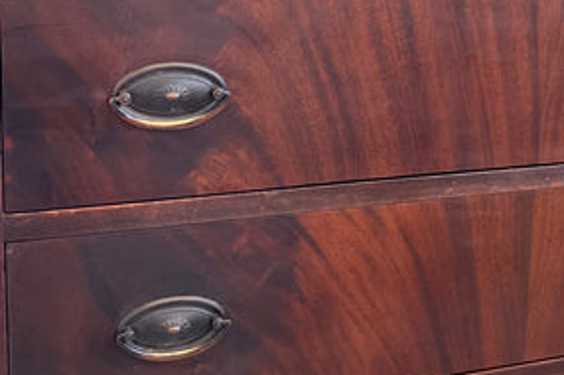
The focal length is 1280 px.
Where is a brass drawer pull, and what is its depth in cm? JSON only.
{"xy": [170, 95], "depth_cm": 111.1}
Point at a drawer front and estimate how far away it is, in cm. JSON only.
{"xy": [428, 75], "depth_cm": 119.9}
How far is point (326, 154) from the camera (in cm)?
117.4
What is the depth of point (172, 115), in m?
1.118
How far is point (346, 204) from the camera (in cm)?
118.7
